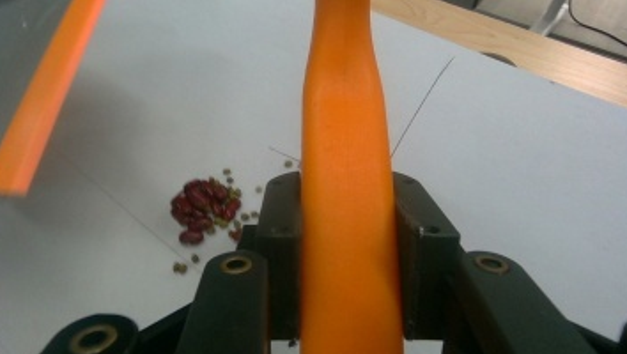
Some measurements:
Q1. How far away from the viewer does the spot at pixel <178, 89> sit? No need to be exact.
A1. approximately 31 centimetres

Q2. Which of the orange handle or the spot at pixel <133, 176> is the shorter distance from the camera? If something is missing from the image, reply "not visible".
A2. the orange handle

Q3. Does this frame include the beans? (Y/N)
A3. Y

